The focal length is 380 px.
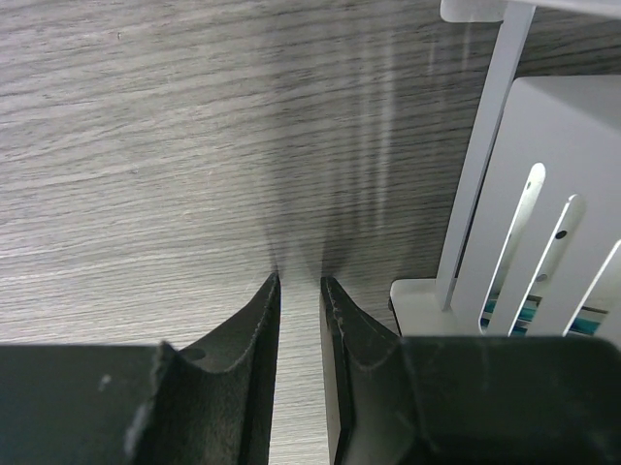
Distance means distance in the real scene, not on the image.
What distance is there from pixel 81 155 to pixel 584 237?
0.135 metres

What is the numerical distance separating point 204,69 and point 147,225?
0.059m

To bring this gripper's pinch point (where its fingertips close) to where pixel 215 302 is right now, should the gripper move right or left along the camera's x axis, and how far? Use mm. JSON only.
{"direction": "left", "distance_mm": 36}

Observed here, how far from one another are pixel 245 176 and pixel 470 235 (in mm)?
73

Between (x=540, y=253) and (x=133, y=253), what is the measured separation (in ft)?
0.427

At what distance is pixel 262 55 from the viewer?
0.104 meters

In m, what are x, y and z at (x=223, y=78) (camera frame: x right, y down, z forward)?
(-0.025, -0.044, 0.108)

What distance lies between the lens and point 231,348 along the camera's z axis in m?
0.078

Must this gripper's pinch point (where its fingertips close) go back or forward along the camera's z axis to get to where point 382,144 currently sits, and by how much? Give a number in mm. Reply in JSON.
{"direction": "back", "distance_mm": 28}

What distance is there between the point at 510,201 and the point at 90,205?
0.425 ft

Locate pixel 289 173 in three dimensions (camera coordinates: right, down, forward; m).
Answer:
(-0.007, -0.020, 0.125)

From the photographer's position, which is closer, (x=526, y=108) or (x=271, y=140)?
(x=526, y=108)

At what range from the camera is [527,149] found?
8.6 cm

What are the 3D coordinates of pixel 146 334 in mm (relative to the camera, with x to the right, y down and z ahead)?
(-73, 44, 167)

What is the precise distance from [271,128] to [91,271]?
0.298ft

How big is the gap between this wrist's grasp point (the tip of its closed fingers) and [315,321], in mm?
26

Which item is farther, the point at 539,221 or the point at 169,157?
the point at 169,157

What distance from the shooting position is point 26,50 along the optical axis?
101mm

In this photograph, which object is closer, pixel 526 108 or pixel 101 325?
pixel 526 108

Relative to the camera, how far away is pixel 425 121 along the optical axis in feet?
0.384

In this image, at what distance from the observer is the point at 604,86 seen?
0.082m

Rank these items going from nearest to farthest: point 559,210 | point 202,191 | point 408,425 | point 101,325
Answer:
point 408,425 < point 559,210 < point 202,191 < point 101,325

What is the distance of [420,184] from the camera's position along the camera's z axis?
0.426 feet

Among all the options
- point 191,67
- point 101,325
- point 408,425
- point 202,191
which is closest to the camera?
point 408,425

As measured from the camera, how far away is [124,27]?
99mm

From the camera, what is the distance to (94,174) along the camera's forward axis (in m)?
0.123

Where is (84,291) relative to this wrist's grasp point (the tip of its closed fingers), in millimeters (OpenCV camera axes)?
(-87, 4, 2)
